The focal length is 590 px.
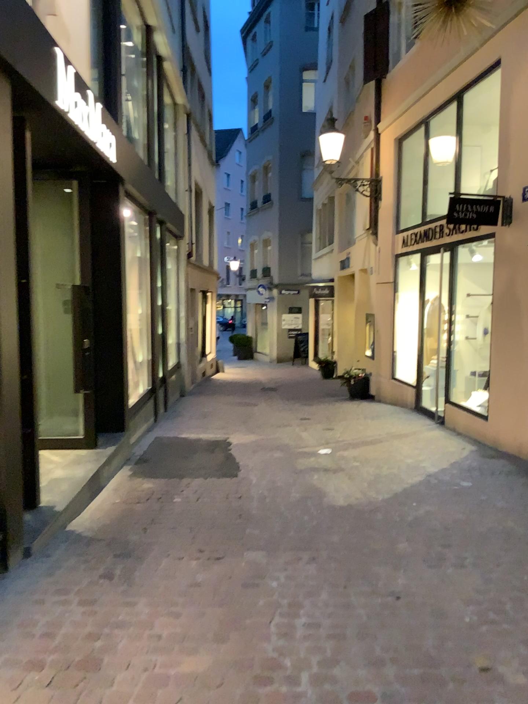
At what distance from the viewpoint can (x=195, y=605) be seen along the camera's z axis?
9.36ft

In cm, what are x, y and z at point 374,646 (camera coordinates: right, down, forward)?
(47, 129, 251)

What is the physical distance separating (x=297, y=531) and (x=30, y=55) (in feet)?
10.9

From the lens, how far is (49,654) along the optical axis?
2.41m

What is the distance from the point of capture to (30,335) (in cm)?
334

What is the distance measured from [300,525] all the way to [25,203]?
8.94ft

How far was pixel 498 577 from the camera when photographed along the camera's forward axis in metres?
3.17

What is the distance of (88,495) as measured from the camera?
455cm

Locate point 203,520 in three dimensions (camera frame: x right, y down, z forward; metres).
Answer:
(-0.43, 1.26, 4.20)

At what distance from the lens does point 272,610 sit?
9.17ft

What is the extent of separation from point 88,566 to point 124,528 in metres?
0.70

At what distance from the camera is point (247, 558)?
3.47m

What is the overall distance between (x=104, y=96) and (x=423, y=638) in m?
4.47

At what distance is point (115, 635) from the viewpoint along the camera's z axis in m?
2.55

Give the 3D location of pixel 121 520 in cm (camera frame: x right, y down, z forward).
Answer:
(-100, 124, 414)

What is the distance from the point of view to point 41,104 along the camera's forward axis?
140 inches
